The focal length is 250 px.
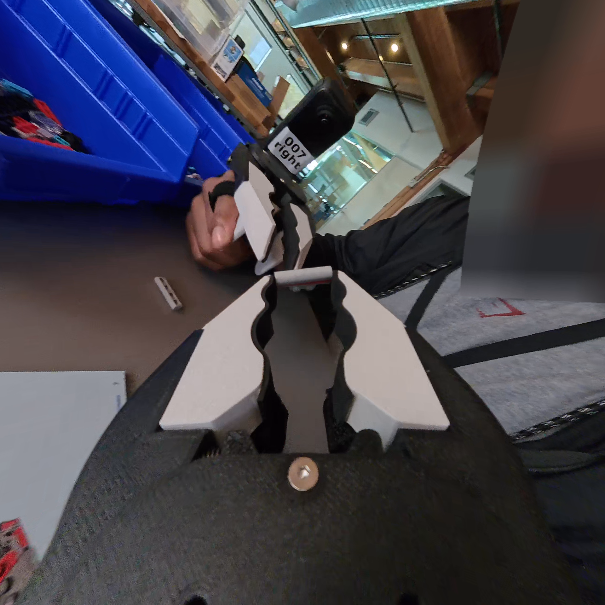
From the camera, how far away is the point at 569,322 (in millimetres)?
240

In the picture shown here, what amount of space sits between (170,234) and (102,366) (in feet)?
0.589

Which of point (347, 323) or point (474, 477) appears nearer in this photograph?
point (474, 477)

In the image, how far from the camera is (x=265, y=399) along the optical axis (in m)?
0.073

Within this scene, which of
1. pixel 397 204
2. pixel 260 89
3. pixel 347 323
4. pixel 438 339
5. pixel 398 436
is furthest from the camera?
pixel 397 204

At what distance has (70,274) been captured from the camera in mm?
166

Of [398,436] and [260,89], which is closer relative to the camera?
[398,436]

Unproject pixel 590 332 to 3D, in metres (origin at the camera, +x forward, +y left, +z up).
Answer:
(0.230, -0.261, -0.027)

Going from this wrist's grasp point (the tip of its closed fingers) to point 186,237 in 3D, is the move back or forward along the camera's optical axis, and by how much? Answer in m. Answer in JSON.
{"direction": "forward", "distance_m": 0.151}

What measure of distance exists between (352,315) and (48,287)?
177 mm

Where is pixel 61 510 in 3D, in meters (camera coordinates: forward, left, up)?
(0.098, 0.094, -0.081)

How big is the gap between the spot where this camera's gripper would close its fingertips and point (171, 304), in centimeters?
12.3

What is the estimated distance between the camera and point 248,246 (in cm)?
26.1

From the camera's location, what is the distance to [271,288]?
0.123m

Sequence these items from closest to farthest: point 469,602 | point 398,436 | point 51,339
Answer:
point 469,602 < point 398,436 < point 51,339

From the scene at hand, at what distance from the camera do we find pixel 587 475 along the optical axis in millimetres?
190

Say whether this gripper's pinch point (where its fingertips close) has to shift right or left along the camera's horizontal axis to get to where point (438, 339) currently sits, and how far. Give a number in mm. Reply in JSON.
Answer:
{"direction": "right", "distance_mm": 162}

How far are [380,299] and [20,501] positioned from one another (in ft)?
1.212

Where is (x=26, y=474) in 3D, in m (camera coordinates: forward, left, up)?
(0.098, 0.106, -0.066)

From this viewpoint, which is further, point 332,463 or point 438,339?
point 438,339

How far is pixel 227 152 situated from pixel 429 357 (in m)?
0.484

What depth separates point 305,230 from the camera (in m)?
0.214

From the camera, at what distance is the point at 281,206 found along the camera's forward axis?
23.9cm

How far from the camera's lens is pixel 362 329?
3.66 inches

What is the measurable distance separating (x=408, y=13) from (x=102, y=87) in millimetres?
4152

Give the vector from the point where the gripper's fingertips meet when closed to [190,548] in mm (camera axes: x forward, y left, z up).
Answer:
(-111, 18, -56)
